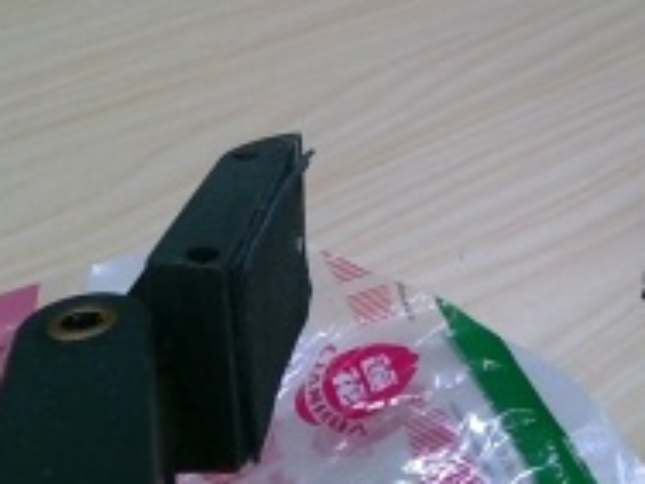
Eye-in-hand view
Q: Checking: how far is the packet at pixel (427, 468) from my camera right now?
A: roughly 0.161m
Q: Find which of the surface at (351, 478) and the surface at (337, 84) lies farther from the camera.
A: the surface at (337, 84)
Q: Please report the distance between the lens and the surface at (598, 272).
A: roughly 0.238m
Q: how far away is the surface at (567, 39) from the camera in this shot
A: roughly 0.325m
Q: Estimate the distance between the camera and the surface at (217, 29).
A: roughly 0.345m
